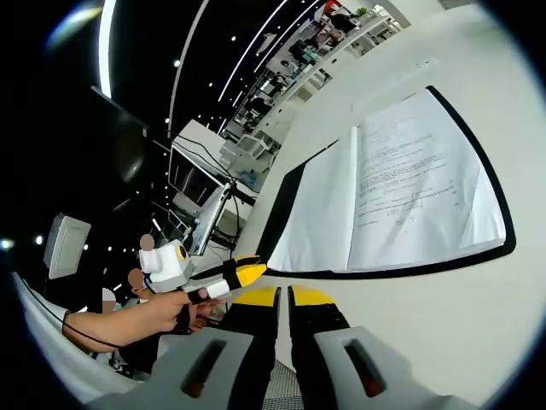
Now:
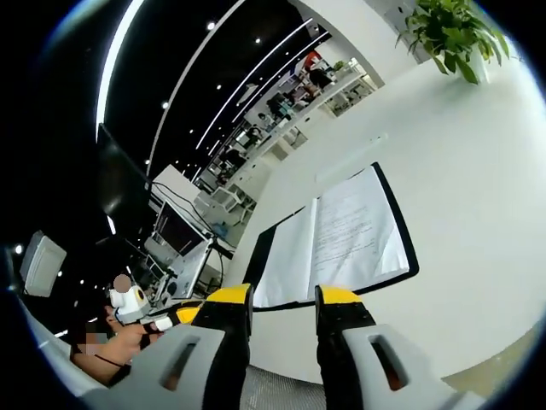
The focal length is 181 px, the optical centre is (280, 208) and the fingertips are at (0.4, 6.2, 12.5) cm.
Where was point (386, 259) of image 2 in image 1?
[478, 218]
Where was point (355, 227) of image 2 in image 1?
[420, 162]
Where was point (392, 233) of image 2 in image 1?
[480, 176]
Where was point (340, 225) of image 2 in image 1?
[397, 158]
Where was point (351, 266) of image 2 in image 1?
[422, 221]
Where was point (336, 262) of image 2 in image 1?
[396, 214]
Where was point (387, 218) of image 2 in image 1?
[468, 152]
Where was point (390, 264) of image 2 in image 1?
[485, 228]
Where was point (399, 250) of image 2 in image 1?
[494, 205]
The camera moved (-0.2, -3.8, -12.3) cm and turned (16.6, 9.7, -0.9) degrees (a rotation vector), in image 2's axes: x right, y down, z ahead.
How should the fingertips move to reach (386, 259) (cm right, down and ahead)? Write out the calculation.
In image 1: (478, 218)
Lens distortion: too large to triangulate
Depth ~ 22.4 cm
Right of the camera ~ 15.5 cm
Down from the camera ~ 7.4 cm
Offset = (right, down, depth) - fingertips = (15.5, 7.4, 22.4) - (0.4, 6.2, 12.5) = (15.1, 1.2, 9.9) cm
Would closing now pinch that exact spot? no
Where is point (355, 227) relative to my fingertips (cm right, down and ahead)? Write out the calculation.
In image 1: (420, 162)
Lens distortion: too large to triangulate
Depth ~ 32.8 cm
Right of the camera ~ 14.5 cm
Down from the camera ~ 3.6 cm
Offset = (right, down, depth) - fingertips = (14.5, 3.6, 32.8) - (0.4, 6.2, 12.5) = (14.1, -2.6, 20.3) cm
Would closing now pinch that exact spot? no
